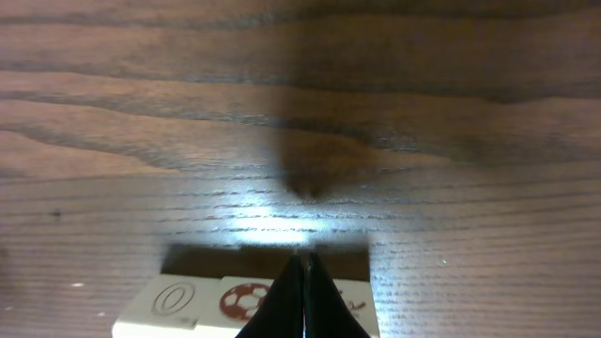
foreground pick, point (575, 50) vs point (44, 76)	point (575, 50)
point (484, 298) distance to camera	118 mm
depth at point (522, 99)	100 mm
line length point (470, 183) to point (575, 50)	51 mm
camera-nearest of point (377, 290) and point (499, 70)	point (499, 70)
line length point (522, 99) to point (499, 70)	13 mm
point (470, 183) camera range	108 mm
point (377, 290) to point (44, 76) straight line	157 mm
